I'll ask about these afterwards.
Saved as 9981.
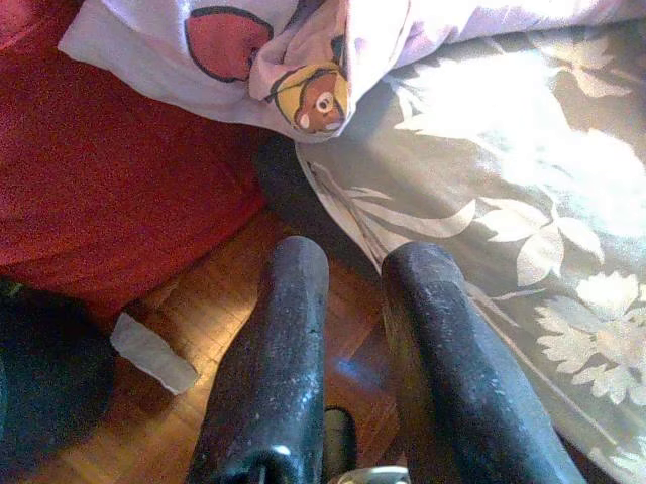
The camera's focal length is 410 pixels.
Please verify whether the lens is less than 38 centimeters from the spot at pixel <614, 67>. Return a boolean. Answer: true
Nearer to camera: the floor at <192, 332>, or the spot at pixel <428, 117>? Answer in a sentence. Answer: Measured from the camera, the closer of the floor at <192, 332> and the spot at pixel <428, 117> is the spot at pixel <428, 117>.
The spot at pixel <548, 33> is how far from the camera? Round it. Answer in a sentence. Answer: Measured from the camera, the spot at pixel <548, 33> is 28 centimeters away.
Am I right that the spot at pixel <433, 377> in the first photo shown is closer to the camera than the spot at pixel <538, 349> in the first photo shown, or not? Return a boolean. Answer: true
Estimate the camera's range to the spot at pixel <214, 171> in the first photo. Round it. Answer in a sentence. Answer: The camera is separated from the spot at pixel <214, 171> in the first photo by 55 centimeters.
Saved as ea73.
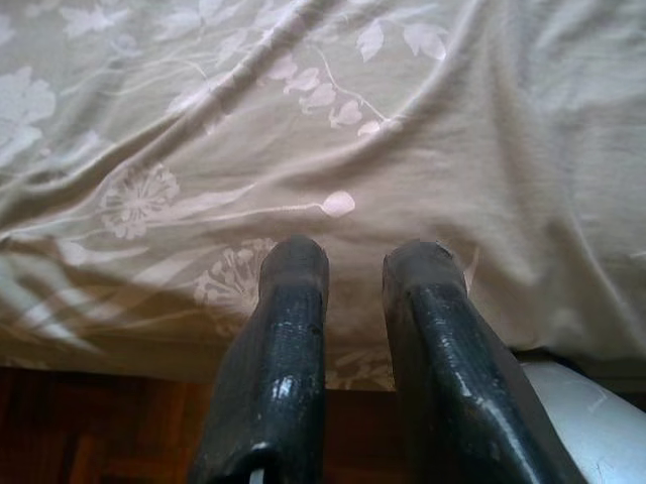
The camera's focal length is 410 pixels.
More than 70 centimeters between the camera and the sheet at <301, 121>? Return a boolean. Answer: false
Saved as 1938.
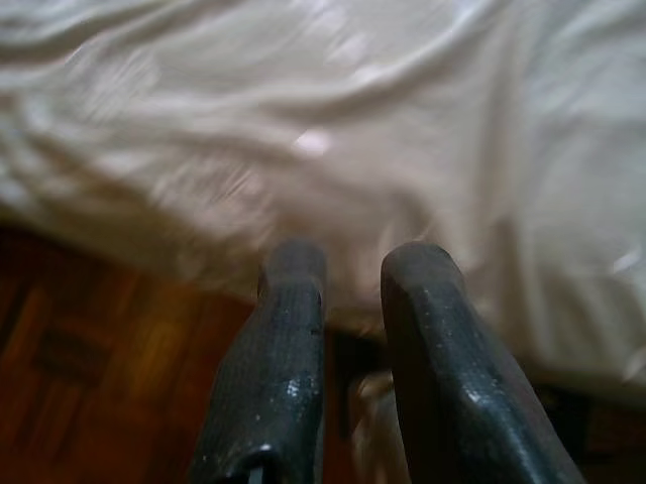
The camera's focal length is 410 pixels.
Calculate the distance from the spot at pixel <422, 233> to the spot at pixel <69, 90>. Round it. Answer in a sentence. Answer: The spot at pixel <422, 233> and the spot at pixel <69, 90> are 27 centimeters apart.
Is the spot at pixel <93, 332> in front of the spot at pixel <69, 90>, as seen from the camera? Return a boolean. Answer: false
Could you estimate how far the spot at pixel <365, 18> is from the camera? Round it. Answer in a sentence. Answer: In camera coordinates, the spot at pixel <365, 18> has a depth of 28 centimeters.
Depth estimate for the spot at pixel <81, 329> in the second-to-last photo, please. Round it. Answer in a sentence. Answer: The spot at pixel <81, 329> in the second-to-last photo has a depth from the camera of 30 centimeters.
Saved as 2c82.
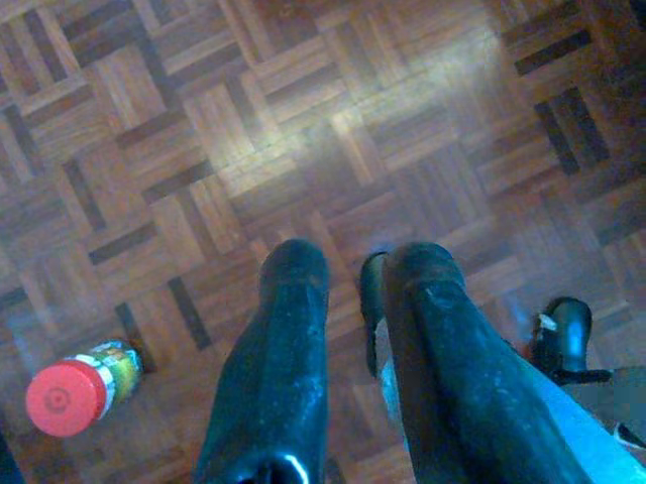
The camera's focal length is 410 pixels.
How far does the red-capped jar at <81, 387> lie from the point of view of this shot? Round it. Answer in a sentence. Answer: The camera sees the red-capped jar at <81, 387> at a depth of 56 centimeters.
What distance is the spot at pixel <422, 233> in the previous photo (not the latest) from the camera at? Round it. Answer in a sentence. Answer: The depth of the spot at pixel <422, 233> in the previous photo (not the latest) is 27 centimeters.
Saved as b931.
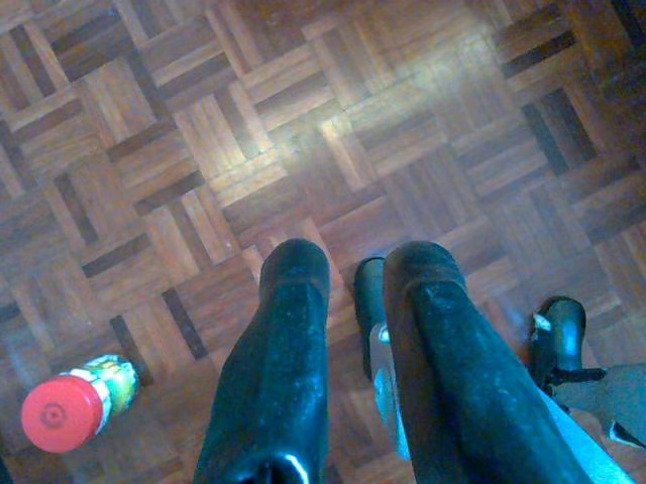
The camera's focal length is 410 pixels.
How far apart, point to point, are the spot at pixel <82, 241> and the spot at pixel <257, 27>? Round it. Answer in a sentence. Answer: The real-world distance between the spot at pixel <82, 241> and the spot at pixel <257, 27> is approximately 46 centimeters.
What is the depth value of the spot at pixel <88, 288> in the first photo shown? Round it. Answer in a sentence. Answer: The distance between the camera and the spot at pixel <88, 288> in the first photo shown comes out to 53 centimeters.
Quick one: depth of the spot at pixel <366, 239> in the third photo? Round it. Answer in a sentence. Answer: The spot at pixel <366, 239> in the third photo has a depth from the camera of 27 centimeters.
